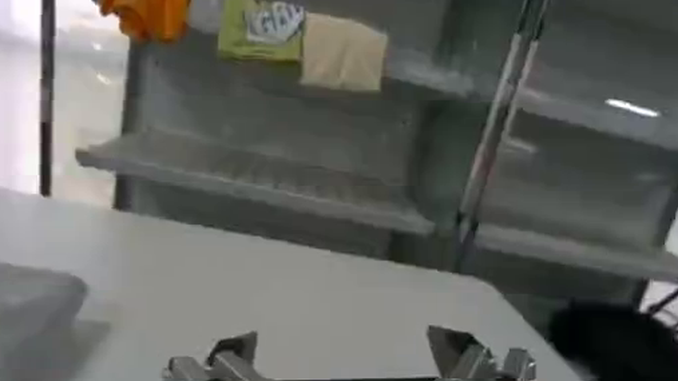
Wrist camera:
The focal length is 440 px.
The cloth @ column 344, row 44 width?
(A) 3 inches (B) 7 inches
(B) 7 inches
